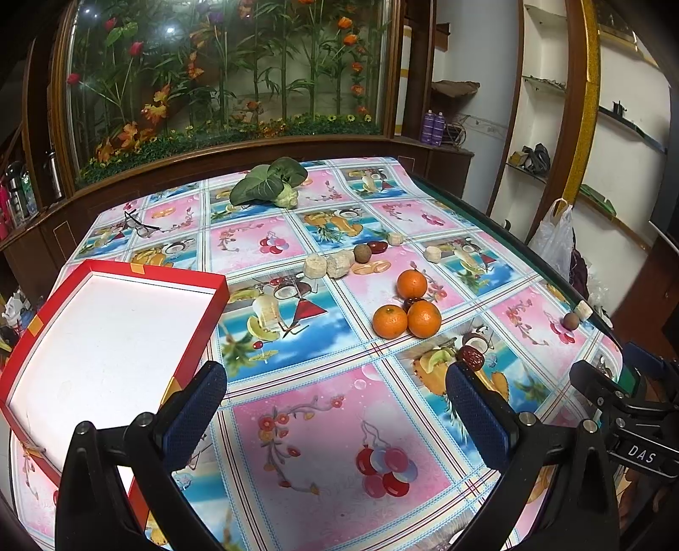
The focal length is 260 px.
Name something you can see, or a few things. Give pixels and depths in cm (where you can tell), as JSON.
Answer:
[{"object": "oranges", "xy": [424, 319], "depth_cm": 21.4}, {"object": "pale blocks", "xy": [315, 266], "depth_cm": 27.8}, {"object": "cabinet", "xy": [238, 151], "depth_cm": 100.4}, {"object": "glossy printed cloth", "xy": [340, 424], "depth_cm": 16.5}, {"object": "red tray", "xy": [221, 293], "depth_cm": 23.2}, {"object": "box", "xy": [106, 348]}]

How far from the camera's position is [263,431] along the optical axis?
15.7 centimetres

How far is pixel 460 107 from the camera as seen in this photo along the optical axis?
4.153 ft

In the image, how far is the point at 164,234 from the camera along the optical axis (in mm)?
352

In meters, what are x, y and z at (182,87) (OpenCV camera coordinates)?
(-0.663, -0.864, 0.729)

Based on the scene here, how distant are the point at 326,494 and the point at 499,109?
5.723ft

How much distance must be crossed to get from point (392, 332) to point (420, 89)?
61.45 inches

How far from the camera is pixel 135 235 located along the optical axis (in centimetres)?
35.0

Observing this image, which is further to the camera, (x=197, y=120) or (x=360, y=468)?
(x=197, y=120)

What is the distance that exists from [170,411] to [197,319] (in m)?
0.179

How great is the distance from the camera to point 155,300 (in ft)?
0.767

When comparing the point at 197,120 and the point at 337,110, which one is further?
the point at 337,110

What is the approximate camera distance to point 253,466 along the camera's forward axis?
13.6cm

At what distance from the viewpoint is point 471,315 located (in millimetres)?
254

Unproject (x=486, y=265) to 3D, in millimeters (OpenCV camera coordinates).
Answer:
(213, -30, 327)

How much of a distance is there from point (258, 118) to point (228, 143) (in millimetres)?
184

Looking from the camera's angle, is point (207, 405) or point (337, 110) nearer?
point (207, 405)

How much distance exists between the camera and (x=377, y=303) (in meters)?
0.261
